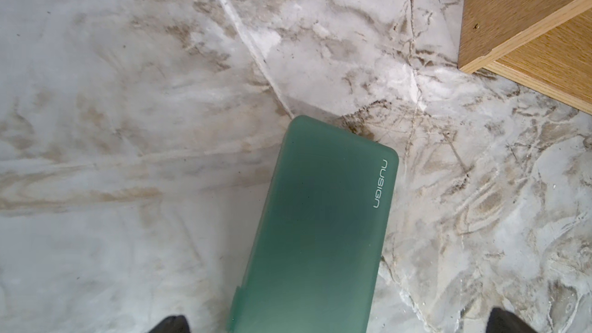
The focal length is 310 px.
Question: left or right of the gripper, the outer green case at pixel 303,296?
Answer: left

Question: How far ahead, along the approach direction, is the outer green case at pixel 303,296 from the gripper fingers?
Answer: 4.5 cm

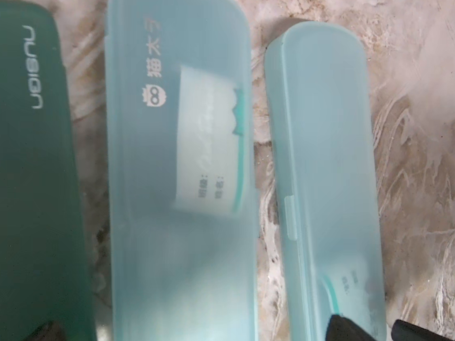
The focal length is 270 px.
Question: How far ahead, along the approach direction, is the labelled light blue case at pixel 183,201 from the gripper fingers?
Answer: 4.7 cm

